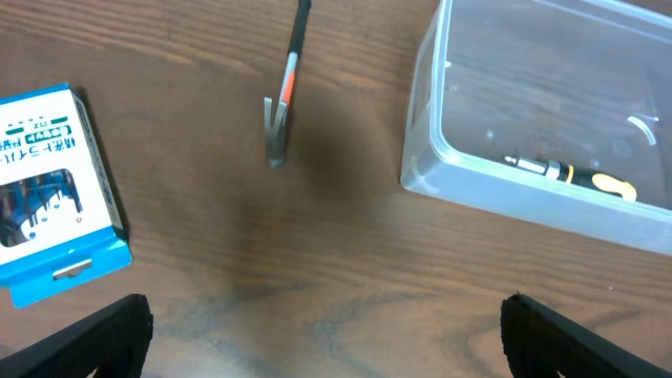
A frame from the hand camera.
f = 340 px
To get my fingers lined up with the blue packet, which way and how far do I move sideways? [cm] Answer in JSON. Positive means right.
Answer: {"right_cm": -20.2}
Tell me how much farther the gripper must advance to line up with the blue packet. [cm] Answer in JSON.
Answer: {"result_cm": 14.3}
